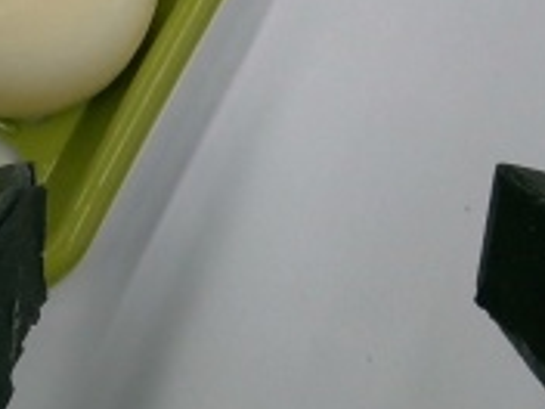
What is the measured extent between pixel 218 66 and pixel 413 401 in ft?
0.351

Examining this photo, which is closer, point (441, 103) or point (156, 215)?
point (156, 215)

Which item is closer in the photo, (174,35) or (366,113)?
(174,35)

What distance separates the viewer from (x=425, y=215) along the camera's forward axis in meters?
0.198

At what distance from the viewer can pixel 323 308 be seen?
0.189 m

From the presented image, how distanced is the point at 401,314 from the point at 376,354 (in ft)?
0.043

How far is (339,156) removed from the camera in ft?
0.636

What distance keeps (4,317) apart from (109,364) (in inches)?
3.93

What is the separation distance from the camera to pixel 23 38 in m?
0.136

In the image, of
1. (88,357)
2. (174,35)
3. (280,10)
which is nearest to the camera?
(174,35)

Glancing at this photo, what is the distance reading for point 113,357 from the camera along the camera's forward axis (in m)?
0.175

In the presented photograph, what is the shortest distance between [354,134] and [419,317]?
5.4 centimetres

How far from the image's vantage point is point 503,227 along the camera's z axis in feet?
0.323

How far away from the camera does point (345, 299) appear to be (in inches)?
7.49

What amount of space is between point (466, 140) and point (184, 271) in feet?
0.298

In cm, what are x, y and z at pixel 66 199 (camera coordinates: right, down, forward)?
(-4.7, -0.1, 14.9)

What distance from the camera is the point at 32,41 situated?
0.136m

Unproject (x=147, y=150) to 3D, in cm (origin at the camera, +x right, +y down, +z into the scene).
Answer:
(-3.5, -1.5, 18.2)

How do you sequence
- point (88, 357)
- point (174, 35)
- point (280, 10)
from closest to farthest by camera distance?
1. point (174, 35)
2. point (88, 357)
3. point (280, 10)

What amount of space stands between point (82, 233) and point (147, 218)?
0.038m

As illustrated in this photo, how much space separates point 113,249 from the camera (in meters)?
0.178

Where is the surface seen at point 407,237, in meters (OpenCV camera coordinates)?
(0.037, 0.009, 0.196)
